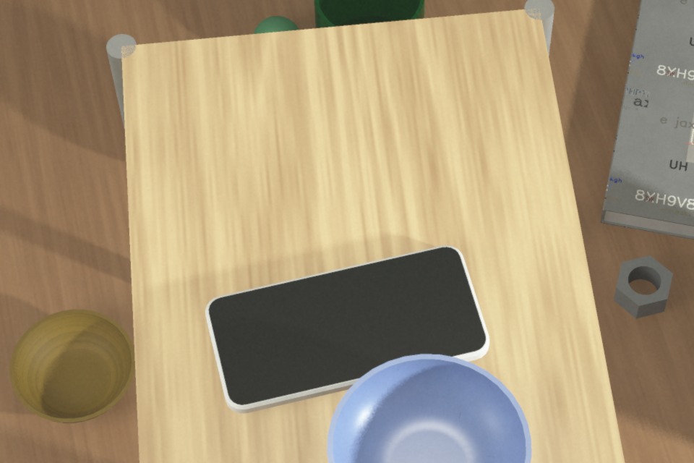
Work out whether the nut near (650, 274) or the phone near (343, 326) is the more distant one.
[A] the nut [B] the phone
A
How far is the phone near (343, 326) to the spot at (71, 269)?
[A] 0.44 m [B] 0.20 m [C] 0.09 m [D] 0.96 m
A
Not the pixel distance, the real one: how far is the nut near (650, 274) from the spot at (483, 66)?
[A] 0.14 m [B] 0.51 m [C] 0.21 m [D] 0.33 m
D
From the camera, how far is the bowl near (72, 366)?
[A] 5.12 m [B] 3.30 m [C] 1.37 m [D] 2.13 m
C
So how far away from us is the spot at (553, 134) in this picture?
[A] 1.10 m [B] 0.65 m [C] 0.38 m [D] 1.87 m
A
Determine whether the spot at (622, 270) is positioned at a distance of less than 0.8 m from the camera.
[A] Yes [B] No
B
